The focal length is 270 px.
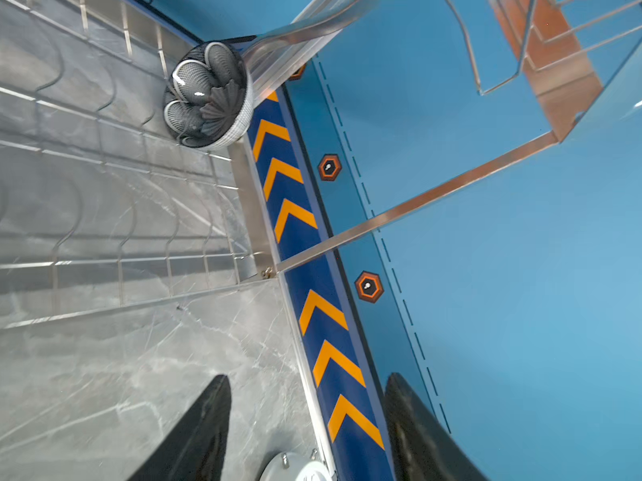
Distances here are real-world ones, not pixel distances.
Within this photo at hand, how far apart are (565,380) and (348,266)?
0.282m

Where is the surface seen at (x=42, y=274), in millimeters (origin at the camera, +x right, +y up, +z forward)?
(-212, -24, 196)

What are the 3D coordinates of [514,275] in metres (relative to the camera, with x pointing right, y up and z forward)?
(0.231, -0.039, 0.336)

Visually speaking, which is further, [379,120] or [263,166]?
[263,166]

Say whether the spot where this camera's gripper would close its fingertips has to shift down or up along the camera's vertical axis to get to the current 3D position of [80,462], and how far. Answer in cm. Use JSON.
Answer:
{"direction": "down", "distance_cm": 9.6}

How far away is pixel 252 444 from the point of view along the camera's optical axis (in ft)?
0.968

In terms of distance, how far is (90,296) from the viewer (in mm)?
215

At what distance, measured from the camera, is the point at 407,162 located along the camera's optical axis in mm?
398

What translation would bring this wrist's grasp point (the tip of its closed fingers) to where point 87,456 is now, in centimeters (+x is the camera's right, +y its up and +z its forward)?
(-16.2, -9.4, 9.1)

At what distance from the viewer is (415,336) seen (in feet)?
1.293

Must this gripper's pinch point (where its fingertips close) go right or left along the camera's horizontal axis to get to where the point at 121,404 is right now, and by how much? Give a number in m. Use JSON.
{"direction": "left", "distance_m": 0.156}

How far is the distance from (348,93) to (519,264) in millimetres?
336

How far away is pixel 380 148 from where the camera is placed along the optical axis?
0.418m

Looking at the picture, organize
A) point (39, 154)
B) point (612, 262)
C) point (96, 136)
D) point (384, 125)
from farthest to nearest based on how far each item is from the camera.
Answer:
point (384, 125), point (612, 262), point (96, 136), point (39, 154)

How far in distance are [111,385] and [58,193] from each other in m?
0.156

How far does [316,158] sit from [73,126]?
326mm

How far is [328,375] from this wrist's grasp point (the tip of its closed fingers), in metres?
0.404

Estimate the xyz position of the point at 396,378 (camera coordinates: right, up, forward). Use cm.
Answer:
(2.5, -4.2, 9.1)

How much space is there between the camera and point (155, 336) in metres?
0.247

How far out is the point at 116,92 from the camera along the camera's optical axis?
29.0 cm

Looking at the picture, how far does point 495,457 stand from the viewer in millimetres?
348

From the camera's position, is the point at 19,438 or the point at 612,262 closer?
the point at 19,438

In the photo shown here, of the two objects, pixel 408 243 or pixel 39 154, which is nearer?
pixel 39 154

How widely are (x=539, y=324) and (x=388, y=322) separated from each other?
0.578 ft

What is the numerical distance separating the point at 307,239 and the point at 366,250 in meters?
0.113

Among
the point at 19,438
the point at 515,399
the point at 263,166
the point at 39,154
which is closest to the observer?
the point at 19,438

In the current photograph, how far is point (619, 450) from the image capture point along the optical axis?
0.295 m
